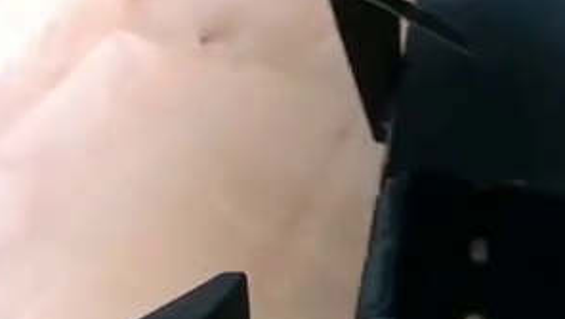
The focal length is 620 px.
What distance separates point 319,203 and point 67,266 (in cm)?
6.4

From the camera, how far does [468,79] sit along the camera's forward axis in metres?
0.121

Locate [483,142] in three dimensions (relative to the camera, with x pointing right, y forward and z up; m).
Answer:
(0.038, 0.112, 0.003)

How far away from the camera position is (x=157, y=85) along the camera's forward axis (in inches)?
7.76

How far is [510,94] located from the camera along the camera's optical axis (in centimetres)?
11.8

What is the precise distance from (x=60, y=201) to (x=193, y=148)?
0.037 m

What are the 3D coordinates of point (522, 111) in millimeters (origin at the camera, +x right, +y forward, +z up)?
(47, 116, 10)

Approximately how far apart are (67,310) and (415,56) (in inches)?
3.91

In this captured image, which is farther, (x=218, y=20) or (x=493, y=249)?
(x=218, y=20)

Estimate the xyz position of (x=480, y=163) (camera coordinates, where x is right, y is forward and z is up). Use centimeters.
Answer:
(3.6, 11.0, -0.1)

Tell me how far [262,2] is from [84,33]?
0.187 ft

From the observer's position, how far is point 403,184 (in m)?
0.110

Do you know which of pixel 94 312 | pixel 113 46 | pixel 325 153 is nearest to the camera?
pixel 94 312

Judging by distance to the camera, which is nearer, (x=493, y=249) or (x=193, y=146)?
(x=493, y=249)

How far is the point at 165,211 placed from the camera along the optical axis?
6.65 inches

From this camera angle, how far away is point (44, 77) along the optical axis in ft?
0.660

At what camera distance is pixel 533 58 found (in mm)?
124

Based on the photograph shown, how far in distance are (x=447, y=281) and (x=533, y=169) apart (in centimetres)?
3.0

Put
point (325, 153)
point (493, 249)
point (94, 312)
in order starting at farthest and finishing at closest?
1. point (325, 153)
2. point (94, 312)
3. point (493, 249)

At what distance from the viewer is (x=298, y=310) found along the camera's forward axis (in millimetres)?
149

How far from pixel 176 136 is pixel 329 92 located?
1.83 inches

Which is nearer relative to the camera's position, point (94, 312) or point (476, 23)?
point (476, 23)

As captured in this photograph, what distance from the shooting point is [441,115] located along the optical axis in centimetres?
11.7
